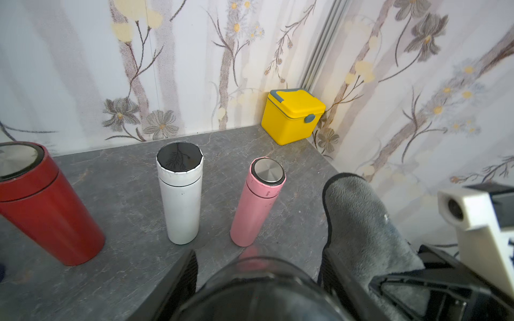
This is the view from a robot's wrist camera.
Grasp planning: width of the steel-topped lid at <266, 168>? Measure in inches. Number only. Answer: 2.3
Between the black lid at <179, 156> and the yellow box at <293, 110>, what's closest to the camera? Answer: black lid
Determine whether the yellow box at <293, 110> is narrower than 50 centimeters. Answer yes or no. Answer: yes
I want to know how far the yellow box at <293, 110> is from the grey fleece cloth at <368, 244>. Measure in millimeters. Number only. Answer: 518
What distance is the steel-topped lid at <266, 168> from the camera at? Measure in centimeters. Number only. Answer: 29.8
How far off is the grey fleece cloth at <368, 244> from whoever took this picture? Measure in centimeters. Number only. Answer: 18.1
